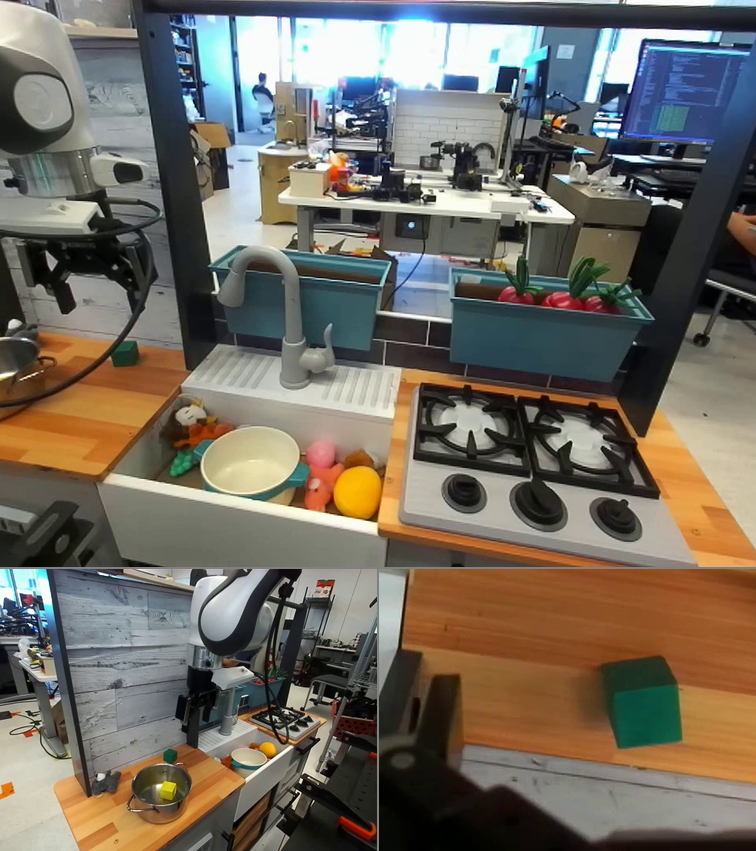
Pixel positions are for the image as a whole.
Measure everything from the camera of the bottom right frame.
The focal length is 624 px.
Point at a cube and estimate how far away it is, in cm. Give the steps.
Pixel: (644, 710)
Edge pixels: (636, 659), (648, 746)
Span in the image = sqrt((648 - 636)**2 + (746 - 659)**2) = 88 px
Real span ~ 4.0 cm
Depth = focal length * real span / span in the image = 624 * 4.0 / 88 = 28.4 cm
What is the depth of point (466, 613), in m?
0.291
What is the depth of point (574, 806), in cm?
29.3
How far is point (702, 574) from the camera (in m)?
0.282
